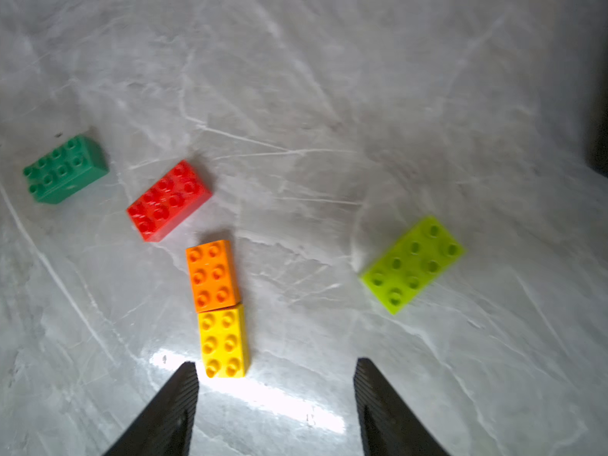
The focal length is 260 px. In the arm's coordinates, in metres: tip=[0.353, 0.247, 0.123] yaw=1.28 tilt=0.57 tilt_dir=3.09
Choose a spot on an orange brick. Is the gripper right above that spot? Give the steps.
Orange brick: at (215, 290)
Going straight down, the gripper lands at: (292, 310)
Offset right in the picture ~ -0.058 m
Offset up in the picture ~ 0.016 m
Picture right, in the arm's axes = (cos(yaw), sin(yaw)) = (cos(1.28), sin(1.28)) = (0.287, 0.958)
Picture up, in the arm's axes = (-sin(yaw), cos(yaw)) = (-0.958, 0.287)
Move = offset right * picture right + offset up * picture up = -0.058 * (0.287, 0.958) + 0.016 * (-0.958, 0.287) = (-0.032, -0.051) m
Target = tip + move = (0.353, 0.247) + (-0.032, -0.051) = (0.321, 0.196) m
Distance to move = sqrt((-0.032)**2 + (-0.051)**2) = 0.060 m
Lined up (within 0.02 m)? 0.060 >= 0.02, so no
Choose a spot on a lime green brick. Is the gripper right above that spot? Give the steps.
Lime green brick: at (423, 253)
Going straight down, the gripper lands at: (292, 310)
Offset right in the picture ~ 0.091 m
Offset up in the picture ~ 0.043 m
Picture right, in the arm's axes = (cos(yaw), sin(yaw)) = (cos(1.28), sin(1.28)) = (0.287, 0.958)
Picture up, in the arm's axes = (-sin(yaw), cos(yaw)) = (-0.958, 0.287)
Move = offset right * picture right + offset up * picture up = 0.091 * (0.287, 0.958) + 0.043 * (-0.958, 0.287) = (-0.015, 0.100) m
Target = tip + move = (0.353, 0.247) + (-0.015, 0.100) = (0.338, 0.347) m
Distance to move = sqrt((-0.015)**2 + 0.100**2) = 0.101 m
Lined up (within 0.02 m)? 0.101 >= 0.02, so no
